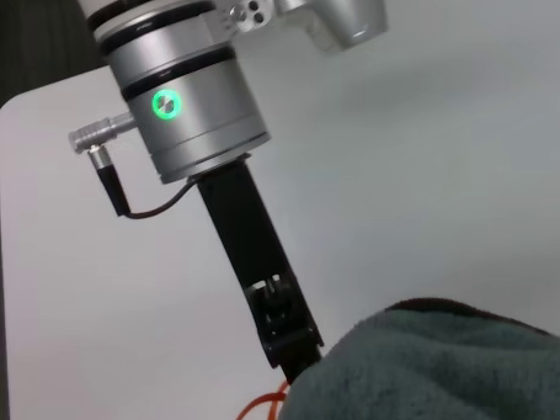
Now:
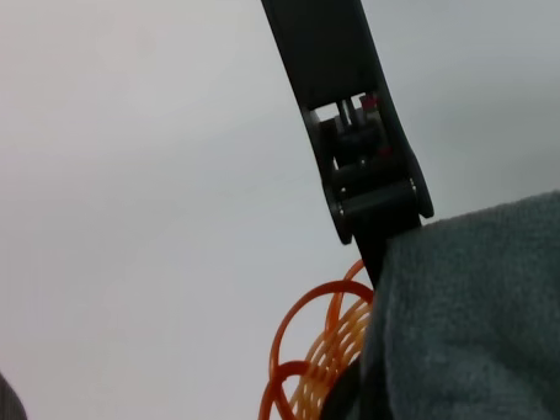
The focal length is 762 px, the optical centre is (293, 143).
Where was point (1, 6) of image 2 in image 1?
[13, 208]
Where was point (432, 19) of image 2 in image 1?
[349, 194]
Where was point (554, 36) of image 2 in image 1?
[439, 202]
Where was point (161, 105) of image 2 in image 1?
[145, 277]
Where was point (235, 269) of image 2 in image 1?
[211, 406]
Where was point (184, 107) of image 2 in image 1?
[163, 278]
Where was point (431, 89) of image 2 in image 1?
[352, 248]
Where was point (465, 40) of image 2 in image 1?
[375, 209]
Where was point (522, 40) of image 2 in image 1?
[416, 206]
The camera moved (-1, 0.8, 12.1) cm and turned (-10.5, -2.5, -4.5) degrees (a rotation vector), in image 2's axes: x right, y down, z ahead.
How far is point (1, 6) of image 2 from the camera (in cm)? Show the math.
Same point in image 1: (13, 208)
Lens distortion: small
Without the rotation = (13, 208) rotated by (10.5, 2.5, 4.5) degrees = (51, 47)
Parallax in x = 51 - 1 = 50 px
Pixels from centre = 51 - 293 = -242 px
Depth = (focal length * move right - pixels from centre * move ahead) / parallax = (762 * (-1) - (-242) * 12.1) / 50 = (-762 - (-2928.2)) / 50 = 2166.2 / 50 = 43.3 cm
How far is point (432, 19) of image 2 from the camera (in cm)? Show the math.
Same point in image 1: (349, 194)
Lens distortion: small
Without the rotation = (349, 194) rotated by (10.5, 2.5, 4.5) degrees = (384, 60)
Parallax in x = 384 - 432 = -48 px
Pixels from centre = 384 - 293 = 91 px
Depth = (focal length * move right - pixels from centre * move ahead) / parallax = (762 * (-1) - 91 * 12.1) / (-48) = (-762 - 1101.1) / (-48) = -1863.1 / (-48) = 38.8 cm
